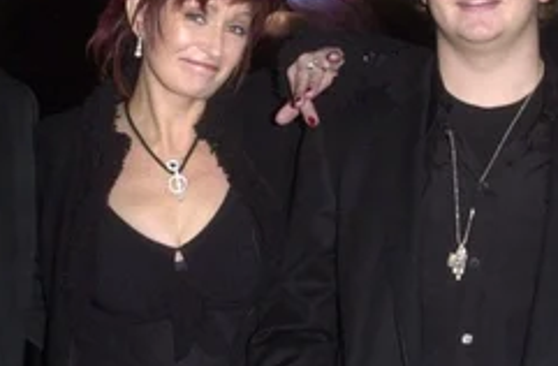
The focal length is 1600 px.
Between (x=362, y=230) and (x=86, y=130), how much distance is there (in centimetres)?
67

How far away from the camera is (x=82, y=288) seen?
2.80m

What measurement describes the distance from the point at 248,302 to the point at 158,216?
22 centimetres

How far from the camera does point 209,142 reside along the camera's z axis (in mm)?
2918

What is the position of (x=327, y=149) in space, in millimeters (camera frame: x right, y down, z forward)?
(79, -54, 2597)

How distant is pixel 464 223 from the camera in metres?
2.45

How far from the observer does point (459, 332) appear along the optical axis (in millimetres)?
2415

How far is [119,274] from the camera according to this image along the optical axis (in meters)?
2.78

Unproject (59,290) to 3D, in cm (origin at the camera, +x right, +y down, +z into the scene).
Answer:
(-38, 19, 282)

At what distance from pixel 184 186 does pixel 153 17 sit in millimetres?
304

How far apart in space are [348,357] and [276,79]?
2.16ft

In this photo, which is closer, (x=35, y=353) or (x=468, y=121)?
(x=468, y=121)

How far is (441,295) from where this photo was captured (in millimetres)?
2435

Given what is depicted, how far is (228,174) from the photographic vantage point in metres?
2.89

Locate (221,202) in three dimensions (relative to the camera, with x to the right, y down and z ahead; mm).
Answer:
(-103, 35, 2861)

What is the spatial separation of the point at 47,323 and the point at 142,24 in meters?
0.57

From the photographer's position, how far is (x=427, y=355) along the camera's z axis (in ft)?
7.94

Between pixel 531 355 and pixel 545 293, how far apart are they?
0.10 meters

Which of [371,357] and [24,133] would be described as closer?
[371,357]

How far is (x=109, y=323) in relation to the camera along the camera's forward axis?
279 cm

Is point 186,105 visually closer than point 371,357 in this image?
No
